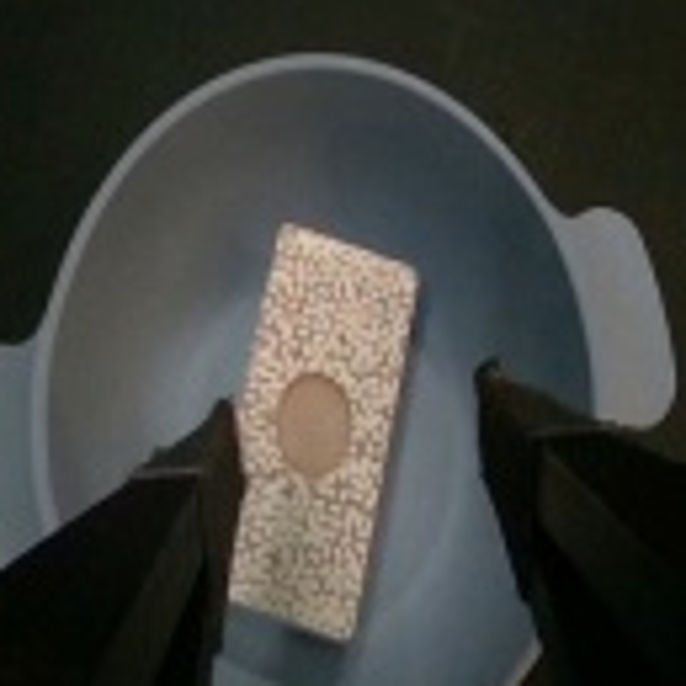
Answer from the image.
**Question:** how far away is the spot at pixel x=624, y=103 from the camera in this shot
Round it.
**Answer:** 0.29 m or so.

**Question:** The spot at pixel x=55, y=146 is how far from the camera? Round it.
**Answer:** 0.28 m or so.

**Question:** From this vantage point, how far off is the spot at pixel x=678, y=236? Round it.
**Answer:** 0.28 m.

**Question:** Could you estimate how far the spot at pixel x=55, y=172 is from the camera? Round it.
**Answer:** Roughly 0.28 m.

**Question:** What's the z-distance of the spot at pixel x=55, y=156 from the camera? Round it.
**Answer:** 0.28 m from the camera.

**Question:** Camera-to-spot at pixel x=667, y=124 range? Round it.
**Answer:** That's 0.29 m.

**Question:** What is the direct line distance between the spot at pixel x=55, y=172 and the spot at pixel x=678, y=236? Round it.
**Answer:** I get 0.21 m.

